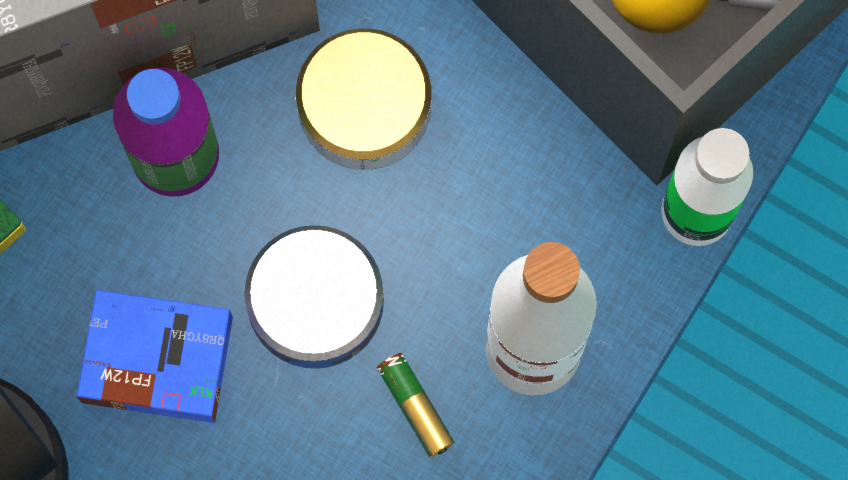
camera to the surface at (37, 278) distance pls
It's roughly 1.60 m from the lens.
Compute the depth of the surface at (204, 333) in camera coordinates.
1.57 m, roughly.
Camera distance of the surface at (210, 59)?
About 1.61 m from the camera.
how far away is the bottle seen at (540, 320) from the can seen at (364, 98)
Around 0.24 m.
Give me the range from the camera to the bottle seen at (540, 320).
Estimated at 1.42 m.
